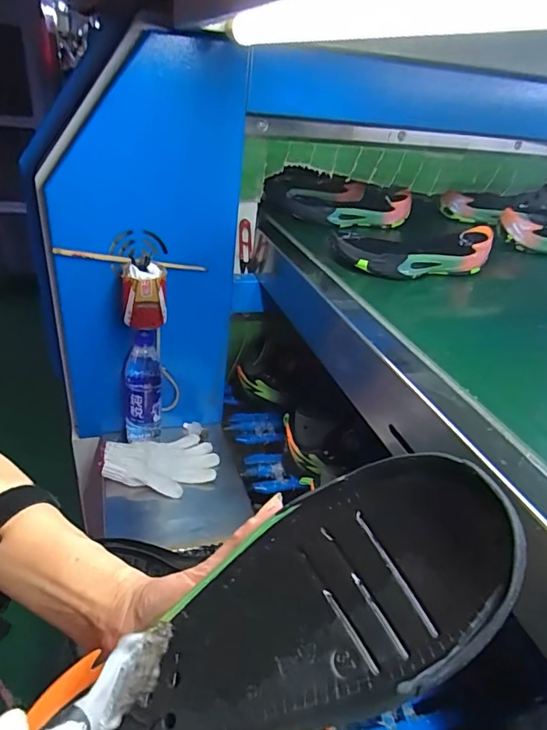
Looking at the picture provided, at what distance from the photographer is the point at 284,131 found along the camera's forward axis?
0.735 m

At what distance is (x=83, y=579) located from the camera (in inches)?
11.04

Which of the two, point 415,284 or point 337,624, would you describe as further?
point 415,284

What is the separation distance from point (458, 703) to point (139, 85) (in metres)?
0.955

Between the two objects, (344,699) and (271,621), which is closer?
(344,699)

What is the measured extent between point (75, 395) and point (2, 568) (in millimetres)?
602

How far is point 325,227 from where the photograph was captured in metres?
0.860

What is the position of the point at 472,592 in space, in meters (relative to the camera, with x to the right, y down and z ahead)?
(0.081, 0.093, 0.193)

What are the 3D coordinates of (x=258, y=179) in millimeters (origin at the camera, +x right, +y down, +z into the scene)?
(-26, -290, 768)

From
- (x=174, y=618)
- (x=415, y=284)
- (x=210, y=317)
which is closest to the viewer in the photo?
(x=174, y=618)

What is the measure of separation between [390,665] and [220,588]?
92 mm

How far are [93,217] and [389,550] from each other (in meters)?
0.947

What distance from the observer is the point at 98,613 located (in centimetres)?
26.9

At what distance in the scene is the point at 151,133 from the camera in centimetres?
80.5

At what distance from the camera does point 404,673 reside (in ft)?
0.631

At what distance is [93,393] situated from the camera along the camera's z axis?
0.846 meters

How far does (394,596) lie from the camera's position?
21.5cm

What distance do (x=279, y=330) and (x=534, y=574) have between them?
0.563 metres

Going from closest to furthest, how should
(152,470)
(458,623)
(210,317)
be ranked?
(458,623), (152,470), (210,317)

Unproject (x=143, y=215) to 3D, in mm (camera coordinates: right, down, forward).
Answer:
(-257, -292, 943)

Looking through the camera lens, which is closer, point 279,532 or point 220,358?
point 279,532

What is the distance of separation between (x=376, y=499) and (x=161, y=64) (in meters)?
0.684

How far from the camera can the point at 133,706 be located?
22.4 cm
